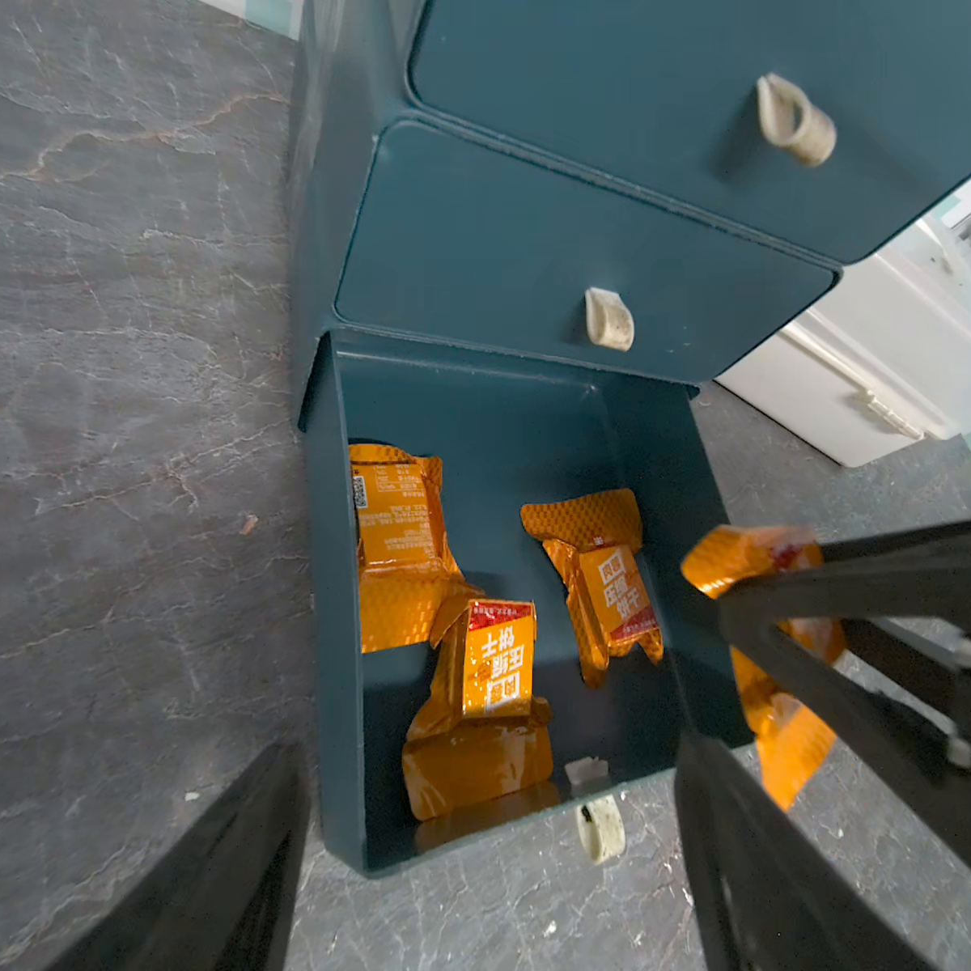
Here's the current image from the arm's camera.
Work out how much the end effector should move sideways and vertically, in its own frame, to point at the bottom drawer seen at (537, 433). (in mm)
31 millimetres to the right, 33 millimetres down.

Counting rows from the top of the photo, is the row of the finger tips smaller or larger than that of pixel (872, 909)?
Smaller.

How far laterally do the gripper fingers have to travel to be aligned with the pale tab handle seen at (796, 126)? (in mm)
77 millimetres to the right.

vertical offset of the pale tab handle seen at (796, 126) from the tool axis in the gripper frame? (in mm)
99 millimetres up.

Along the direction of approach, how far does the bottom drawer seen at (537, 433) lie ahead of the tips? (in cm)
22.2 centimetres.

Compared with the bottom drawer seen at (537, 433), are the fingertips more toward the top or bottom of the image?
Bottom.

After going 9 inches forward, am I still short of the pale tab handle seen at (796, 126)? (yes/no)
No.

